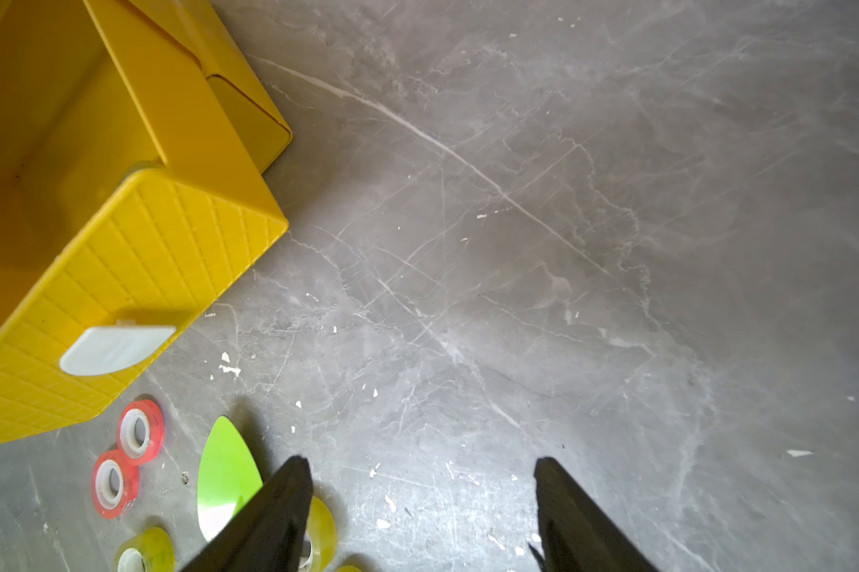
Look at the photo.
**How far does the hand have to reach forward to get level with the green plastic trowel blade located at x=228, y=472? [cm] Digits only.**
10.2

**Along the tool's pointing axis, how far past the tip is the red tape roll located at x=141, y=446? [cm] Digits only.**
13.4

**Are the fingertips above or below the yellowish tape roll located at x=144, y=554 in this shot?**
above

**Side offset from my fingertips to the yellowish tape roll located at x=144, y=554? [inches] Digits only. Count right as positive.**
-8.7

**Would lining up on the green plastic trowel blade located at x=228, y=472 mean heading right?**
no

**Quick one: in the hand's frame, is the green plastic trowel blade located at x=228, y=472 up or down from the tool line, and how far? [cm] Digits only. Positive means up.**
-14.4

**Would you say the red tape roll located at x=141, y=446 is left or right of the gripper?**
left

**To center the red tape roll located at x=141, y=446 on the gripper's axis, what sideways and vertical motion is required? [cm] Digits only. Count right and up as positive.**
-24.5, -15.8

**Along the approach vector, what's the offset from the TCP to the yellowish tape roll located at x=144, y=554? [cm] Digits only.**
8.0

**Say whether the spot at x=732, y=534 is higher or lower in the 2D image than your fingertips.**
lower

